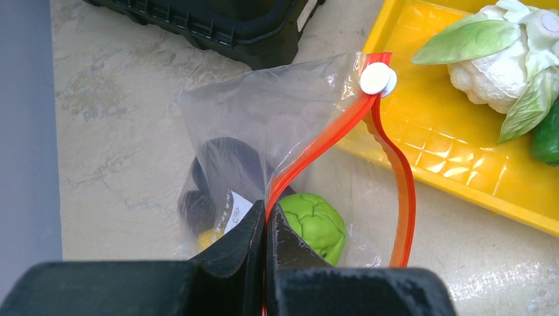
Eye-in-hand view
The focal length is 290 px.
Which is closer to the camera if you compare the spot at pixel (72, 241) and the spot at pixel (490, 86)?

Pretty sure it's the spot at pixel (490, 86).

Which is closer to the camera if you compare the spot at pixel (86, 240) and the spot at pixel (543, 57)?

Pretty sure it's the spot at pixel (543, 57).

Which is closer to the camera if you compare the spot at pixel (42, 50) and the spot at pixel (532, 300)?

Pretty sure it's the spot at pixel (532, 300).

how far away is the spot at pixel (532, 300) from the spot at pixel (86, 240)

It's about 53.0 centimetres.

